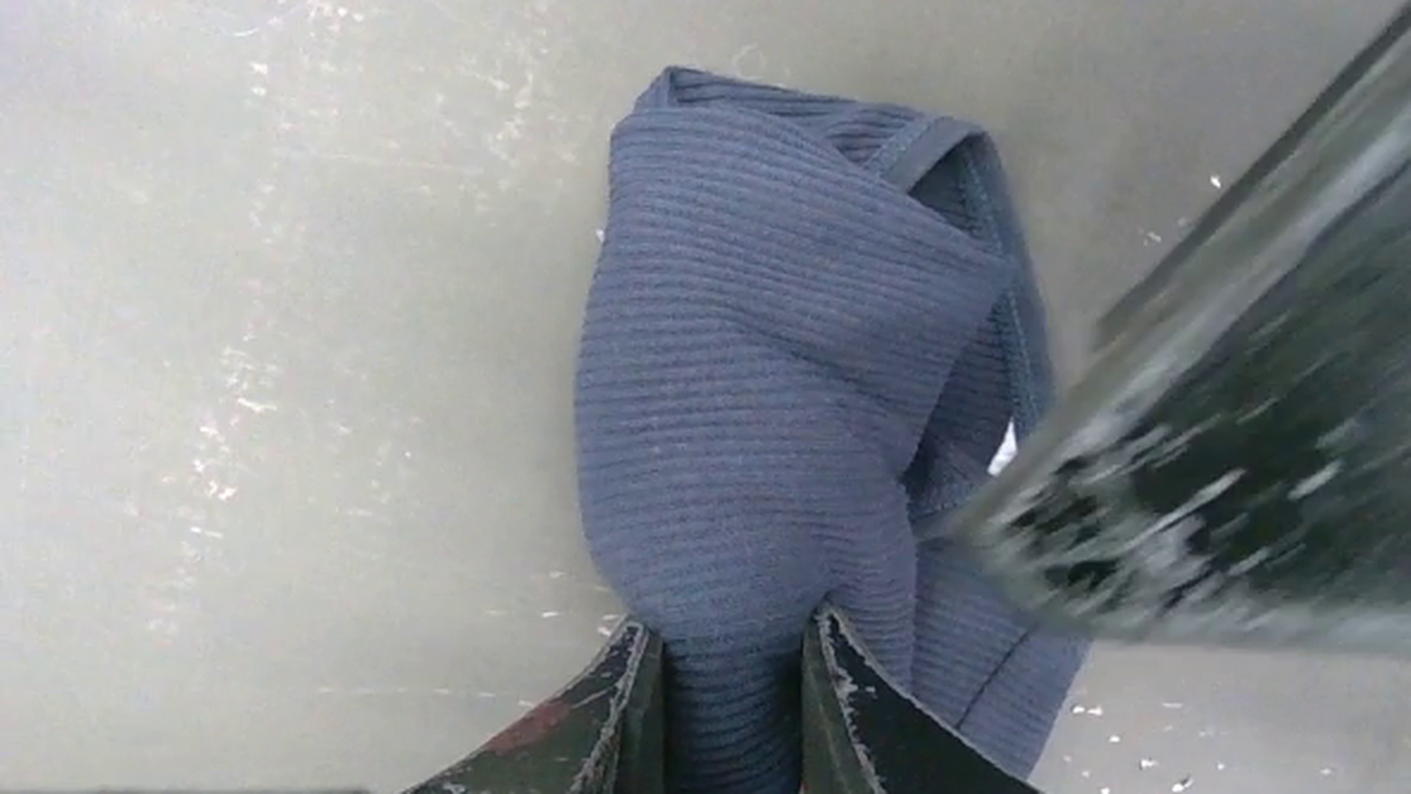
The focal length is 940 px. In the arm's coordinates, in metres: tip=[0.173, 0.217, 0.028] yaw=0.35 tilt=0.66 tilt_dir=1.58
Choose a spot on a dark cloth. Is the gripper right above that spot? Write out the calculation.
Dark cloth: pixel (818, 339)
Where the gripper would land: (739, 618)
Gap right in the image: about 0.008 m
Gap up in the image: about 0.045 m
Image right, in the arm's axes = (cos(yaw), sin(yaw)) = (cos(0.35), sin(0.35)) = (0.939, 0.343)
Image up, in the arm's axes = (-sin(yaw), cos(yaw)) = (-0.343, 0.939)
Move = gap right * image right + gap up * image up = 0.008 * (0.939, 0.343) + 0.045 * (-0.343, 0.939) = (-0.008, 0.045) m
Goal = tip + move = (0.173, 0.217) + (-0.008, 0.045) = (0.165, 0.262) m
Distance to move = sqrt((-0.008)^2 + 0.045^2) = 0.046 m
Lined up (within 0.02 m)? 0.046 >= 0.02, so no
